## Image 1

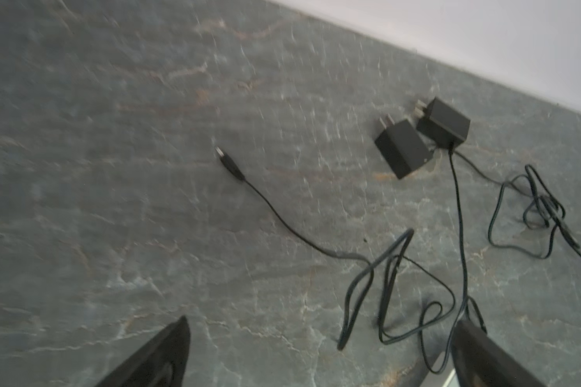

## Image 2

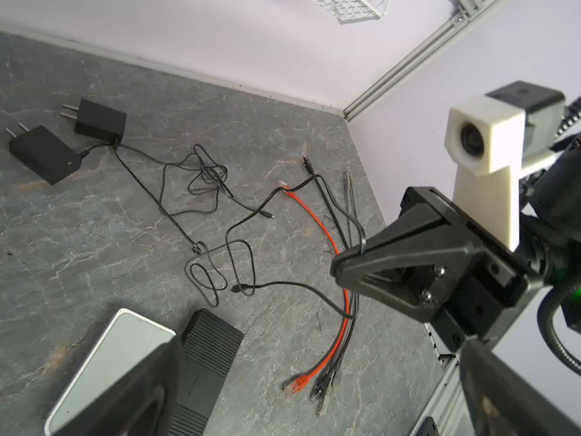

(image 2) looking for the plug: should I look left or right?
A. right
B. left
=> B
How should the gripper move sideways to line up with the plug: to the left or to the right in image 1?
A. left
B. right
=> B
